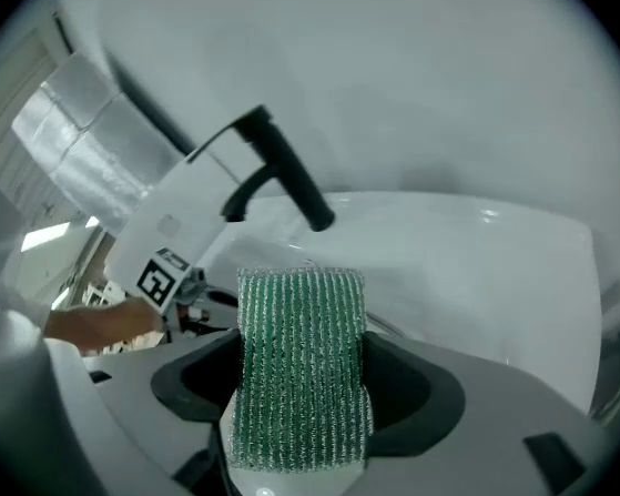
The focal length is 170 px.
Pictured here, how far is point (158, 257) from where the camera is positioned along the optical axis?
178 mm

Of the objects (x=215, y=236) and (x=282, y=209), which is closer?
(x=282, y=209)

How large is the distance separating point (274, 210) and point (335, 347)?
1.080 feet

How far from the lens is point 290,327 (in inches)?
3.28

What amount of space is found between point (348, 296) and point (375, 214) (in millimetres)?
154

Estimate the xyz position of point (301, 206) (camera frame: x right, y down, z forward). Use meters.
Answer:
(-0.012, -0.057, 0.229)

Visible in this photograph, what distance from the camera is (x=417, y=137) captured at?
157 millimetres

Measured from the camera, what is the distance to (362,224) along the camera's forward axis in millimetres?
219

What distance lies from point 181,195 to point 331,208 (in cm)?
45.7

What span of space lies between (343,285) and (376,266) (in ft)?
0.342

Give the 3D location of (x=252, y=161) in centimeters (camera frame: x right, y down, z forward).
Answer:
(-14.7, -22.4, 39.0)

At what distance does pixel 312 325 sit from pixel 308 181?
0.176m

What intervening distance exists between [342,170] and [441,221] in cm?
17.4

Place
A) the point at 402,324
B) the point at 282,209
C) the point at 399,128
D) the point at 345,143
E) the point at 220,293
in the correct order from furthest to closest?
the point at 282,209
the point at 220,293
the point at 345,143
the point at 402,324
the point at 399,128

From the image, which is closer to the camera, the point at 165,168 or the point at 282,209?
the point at 282,209

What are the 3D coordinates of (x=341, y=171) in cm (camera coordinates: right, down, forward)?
(5.4, -13.0, 27.1)

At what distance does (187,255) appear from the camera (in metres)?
0.450

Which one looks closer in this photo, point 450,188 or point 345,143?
point 450,188

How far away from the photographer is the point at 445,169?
0.163 metres

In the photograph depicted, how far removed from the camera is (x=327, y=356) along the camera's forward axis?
0.266 feet

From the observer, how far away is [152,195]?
0.361 metres

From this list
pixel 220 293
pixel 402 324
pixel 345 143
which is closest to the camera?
pixel 402 324

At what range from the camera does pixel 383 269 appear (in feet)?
0.587
